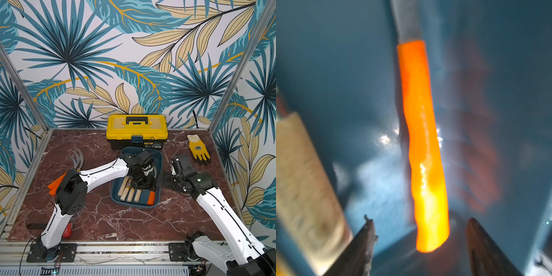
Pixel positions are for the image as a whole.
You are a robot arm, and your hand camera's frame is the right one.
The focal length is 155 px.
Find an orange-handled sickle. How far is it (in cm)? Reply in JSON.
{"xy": [420, 120], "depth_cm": 8.9}
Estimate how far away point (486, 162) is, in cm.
9.7
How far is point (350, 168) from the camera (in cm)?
9.4
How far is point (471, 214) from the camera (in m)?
0.13
